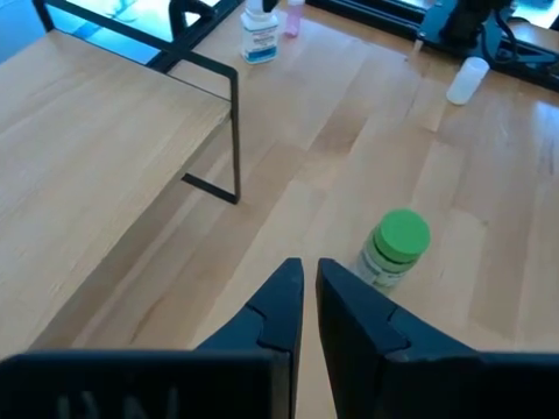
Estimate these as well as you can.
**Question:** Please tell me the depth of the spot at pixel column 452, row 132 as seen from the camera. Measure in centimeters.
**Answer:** ~54.5 cm

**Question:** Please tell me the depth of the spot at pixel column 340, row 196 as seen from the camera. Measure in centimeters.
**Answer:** ~46.4 cm

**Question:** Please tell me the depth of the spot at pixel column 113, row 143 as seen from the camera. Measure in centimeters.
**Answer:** ~28.3 cm

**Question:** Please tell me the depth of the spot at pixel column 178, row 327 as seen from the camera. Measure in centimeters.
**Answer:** ~36.0 cm

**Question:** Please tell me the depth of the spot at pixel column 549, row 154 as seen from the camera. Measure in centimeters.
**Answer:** ~53.9 cm

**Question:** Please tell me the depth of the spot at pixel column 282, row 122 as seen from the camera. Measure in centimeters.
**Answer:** ~52.2 cm

